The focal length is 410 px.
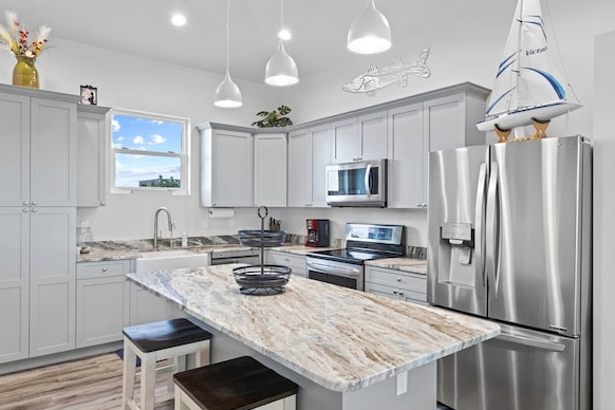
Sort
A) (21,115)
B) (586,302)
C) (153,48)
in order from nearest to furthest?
(586,302)
(21,115)
(153,48)

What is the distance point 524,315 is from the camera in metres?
2.39

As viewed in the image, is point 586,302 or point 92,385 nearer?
point 586,302

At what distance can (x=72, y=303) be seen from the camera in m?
3.57

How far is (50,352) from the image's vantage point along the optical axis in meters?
3.47

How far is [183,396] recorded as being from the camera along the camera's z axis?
5.54 feet

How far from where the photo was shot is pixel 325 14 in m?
4.16

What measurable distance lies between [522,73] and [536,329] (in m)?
1.58

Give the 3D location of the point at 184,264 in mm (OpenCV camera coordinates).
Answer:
(-1221, 592, 4043)

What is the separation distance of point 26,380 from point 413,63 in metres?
4.38

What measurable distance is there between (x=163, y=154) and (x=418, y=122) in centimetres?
295

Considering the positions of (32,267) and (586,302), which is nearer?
(586,302)

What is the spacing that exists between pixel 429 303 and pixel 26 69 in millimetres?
3835

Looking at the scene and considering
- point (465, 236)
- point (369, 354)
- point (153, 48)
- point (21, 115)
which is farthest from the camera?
point (153, 48)

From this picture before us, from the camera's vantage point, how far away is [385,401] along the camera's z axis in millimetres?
1540

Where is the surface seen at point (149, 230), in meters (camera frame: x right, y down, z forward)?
(-1.78, 0.29, 4.60)

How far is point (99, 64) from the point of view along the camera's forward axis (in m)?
4.27

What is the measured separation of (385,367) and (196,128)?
430 cm

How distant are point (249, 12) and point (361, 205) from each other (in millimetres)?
2377

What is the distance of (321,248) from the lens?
15.2ft

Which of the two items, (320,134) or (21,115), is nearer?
(21,115)

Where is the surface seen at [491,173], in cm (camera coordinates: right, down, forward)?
(113, -19, 255)

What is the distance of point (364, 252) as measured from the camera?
14.0 ft
